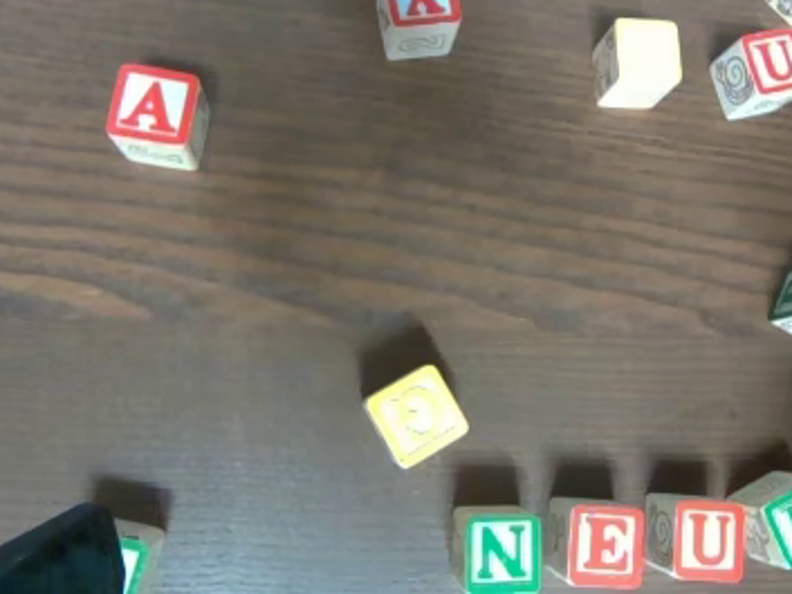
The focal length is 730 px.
Give your best guess for how wide the yellow-sided cube at [413, 411] is. [mm] Return JSON.
Answer: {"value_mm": 31}
